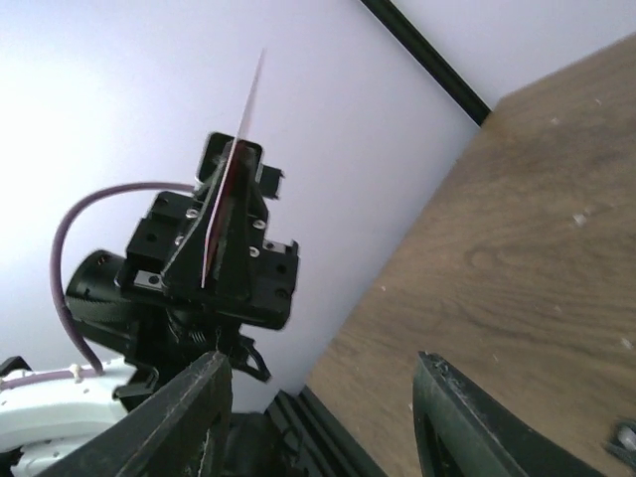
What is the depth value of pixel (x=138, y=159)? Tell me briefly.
Close to 65.7 centimetres.

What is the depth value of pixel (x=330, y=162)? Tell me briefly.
Close to 76.6 centimetres.

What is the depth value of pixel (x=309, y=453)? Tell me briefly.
Close to 50.7 centimetres.

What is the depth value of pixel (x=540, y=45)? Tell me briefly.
Close to 67.3 centimetres.

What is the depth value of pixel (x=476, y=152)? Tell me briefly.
Close to 73.3 centimetres.

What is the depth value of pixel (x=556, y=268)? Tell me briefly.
Close to 38.8 centimetres.

